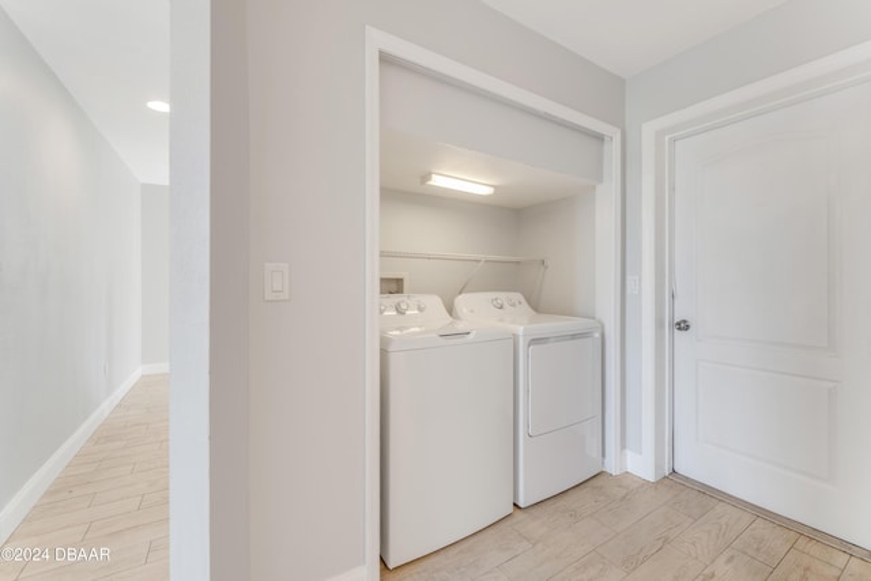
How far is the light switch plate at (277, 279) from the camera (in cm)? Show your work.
Opposite edges: (276, 262), (276, 301)
Actual size ≈ 12.6 cm
Apparent size = 301 - 262 = 39 px
Focal length ≈ 350 px
Distance = focal length × actual size / apparent size = 350 × 12.6 / 39 = 113.1 cm
